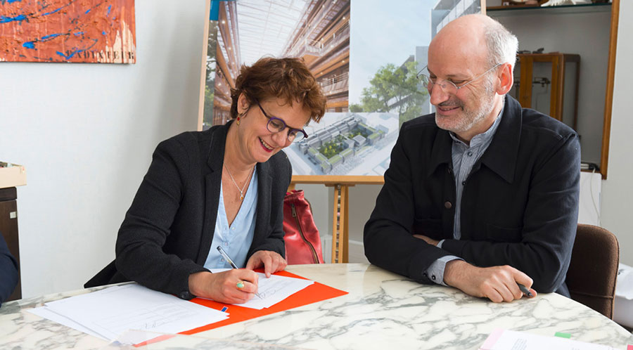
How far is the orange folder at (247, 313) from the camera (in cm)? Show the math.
Edge pixels: (181, 333), (345, 291)
True span: about 37.3 cm
Apparent span = sqrt((345 - 181)^2 + (333 - 291)^2) = 169 px
Focal length: about 610 px
Depth = focal length * true span / apparent span = 610 * 37.3 / 169 = 134.6 cm
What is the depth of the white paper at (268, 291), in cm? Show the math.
Edge pixels: (233, 304), (314, 282)
True span: about 20.1 cm
Apparent span = sqrt((314 - 233)^2 + (304 - 282)^2) = 84 px
Depth = focal length * true span / apparent span = 610 * 20.1 / 84 = 146.0 cm
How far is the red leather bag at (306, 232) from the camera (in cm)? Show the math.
Edge pixels: (298, 190), (305, 264)
True span: about 25.7 cm
Apparent span = sqrt((305 - 298)^2 + (264 - 190)^2) = 74 px
Depth = focal length * true span / apparent span = 610 * 25.7 / 74 = 211.9 cm
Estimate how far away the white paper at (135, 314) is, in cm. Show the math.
Edge pixels: (44, 306), (227, 318)
True span: about 38.0 cm
Apparent span = sqrt((227 - 44)^2 + (318 - 306)^2) = 183 px
Depth = focal length * true span / apparent span = 610 * 38.0 / 183 = 126.7 cm
